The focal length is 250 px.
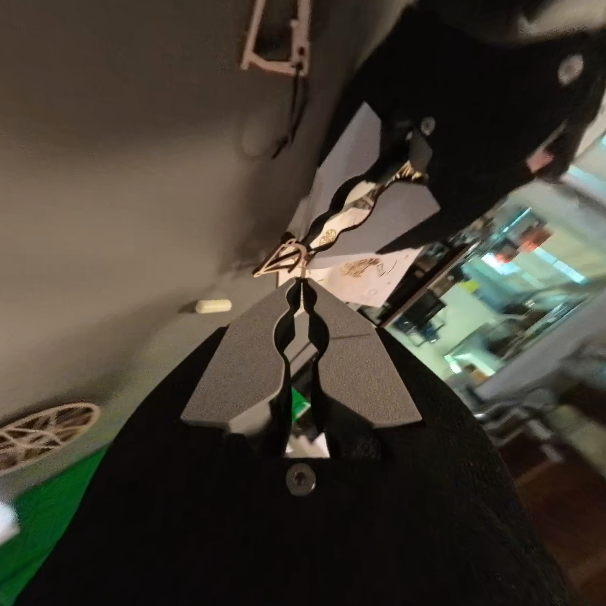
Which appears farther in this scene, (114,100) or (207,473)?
(114,100)

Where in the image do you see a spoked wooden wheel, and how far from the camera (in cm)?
(42, 436), 16.9 cm

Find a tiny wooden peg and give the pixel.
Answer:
(213, 306)

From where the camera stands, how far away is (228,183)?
12.8 cm

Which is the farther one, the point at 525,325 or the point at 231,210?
the point at 525,325

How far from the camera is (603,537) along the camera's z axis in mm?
2400

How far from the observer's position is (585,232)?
3.871 metres

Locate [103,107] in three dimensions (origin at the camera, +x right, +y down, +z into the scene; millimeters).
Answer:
(-61, -60, 78)

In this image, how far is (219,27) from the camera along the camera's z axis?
3.28 inches

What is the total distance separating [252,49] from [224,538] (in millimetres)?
138

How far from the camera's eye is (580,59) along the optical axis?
3.17 inches

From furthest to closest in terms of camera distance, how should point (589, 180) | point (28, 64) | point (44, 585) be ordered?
point (589, 180), point (28, 64), point (44, 585)

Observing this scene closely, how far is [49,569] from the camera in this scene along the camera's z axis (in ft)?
0.140

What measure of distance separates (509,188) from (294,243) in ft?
0.355

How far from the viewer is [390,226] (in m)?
0.138

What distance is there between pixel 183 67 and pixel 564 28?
0.123 meters

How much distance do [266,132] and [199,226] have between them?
0.187 feet

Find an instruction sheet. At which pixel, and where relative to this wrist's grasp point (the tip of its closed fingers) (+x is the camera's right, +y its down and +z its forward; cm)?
[367, 275], offset (8.2, -2.1, 16.7)

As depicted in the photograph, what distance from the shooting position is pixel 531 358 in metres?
4.079

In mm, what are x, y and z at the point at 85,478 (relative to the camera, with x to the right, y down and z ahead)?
(-193, 155, 225)
